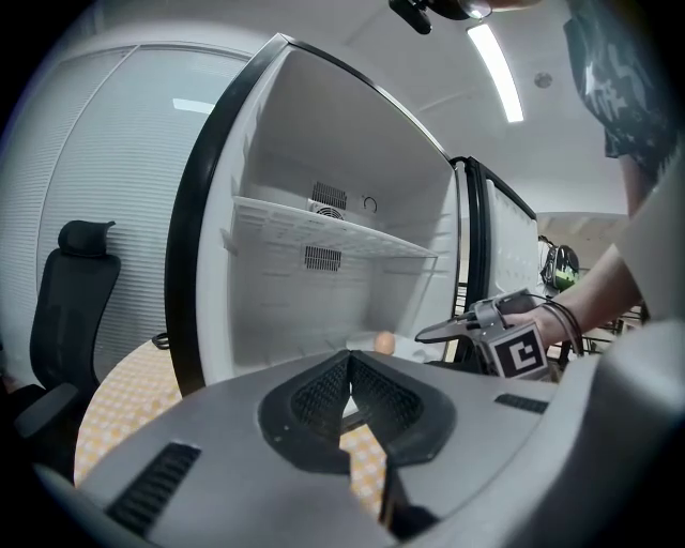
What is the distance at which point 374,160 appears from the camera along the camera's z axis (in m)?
0.290

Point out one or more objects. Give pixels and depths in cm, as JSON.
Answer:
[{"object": "egg", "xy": [384, 344], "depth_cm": 27.1}]

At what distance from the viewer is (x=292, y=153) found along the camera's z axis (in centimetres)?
26.7

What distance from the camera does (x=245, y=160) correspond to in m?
0.116

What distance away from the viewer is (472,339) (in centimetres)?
17.6

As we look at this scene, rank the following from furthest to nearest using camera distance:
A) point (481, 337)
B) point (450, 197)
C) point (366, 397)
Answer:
point (450, 197)
point (481, 337)
point (366, 397)

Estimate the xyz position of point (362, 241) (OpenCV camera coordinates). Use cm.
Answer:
(2.7, -5.0, 24.8)

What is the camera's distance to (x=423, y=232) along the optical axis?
13.49 inches

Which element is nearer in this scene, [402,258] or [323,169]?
[323,169]

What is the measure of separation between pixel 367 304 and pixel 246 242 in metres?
0.331

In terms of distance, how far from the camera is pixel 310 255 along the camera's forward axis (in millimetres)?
338

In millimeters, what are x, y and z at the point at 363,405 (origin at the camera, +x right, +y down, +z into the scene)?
(12, 86, 88)

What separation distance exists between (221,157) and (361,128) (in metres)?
0.238

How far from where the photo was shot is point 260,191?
0.869 feet

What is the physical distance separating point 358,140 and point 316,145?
77 millimetres

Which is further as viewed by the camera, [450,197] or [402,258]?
[402,258]

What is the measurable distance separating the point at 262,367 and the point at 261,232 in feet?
0.667

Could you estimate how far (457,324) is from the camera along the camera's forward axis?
207 mm
